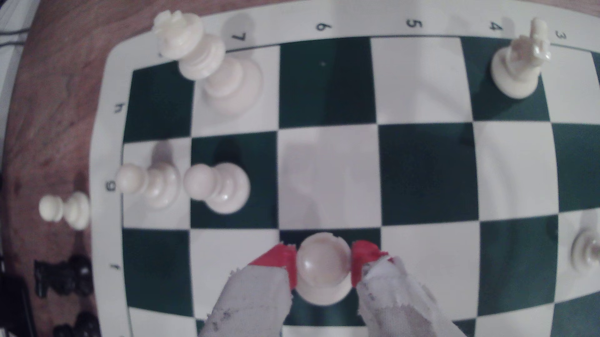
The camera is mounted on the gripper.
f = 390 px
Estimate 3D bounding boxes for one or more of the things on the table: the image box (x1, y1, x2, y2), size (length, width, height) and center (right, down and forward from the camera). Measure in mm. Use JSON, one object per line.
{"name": "black chess piece", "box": [34, 255, 93, 298], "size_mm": [21, 13, 36], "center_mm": [-111, 51, 141]}

